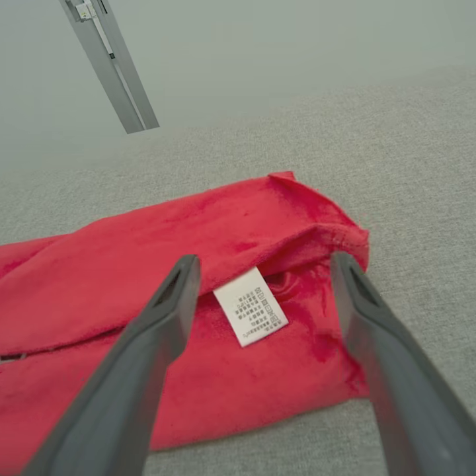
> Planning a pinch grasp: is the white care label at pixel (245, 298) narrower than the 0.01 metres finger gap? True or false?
false
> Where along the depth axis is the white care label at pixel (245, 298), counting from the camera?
16.0 centimetres
